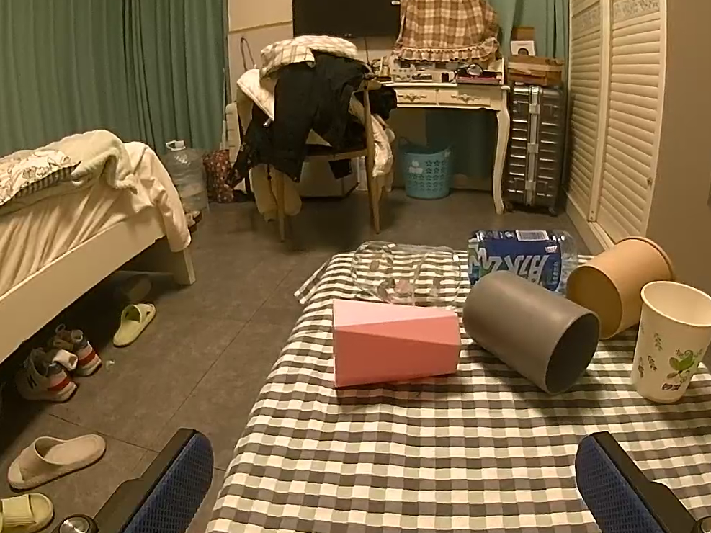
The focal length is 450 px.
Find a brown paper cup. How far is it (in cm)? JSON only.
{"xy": [607, 284], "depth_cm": 36.6}
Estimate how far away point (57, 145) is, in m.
1.119
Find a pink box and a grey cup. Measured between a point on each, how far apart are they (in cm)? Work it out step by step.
Pink box: at (382, 343), depth ~ 32.3 cm
Grey cup: at (531, 326), depth ~ 31.6 cm
Difference across the image ~ 11.0 cm
Depth difference = 32.3 - 31.6 = 0.7 cm
Straight-line distance = sqrt(difference across the image**2 + depth difference**2) = sqrt(11.0**2 + 0.7**2) = 11.0 cm
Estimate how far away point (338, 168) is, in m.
2.361
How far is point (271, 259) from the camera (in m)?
1.871
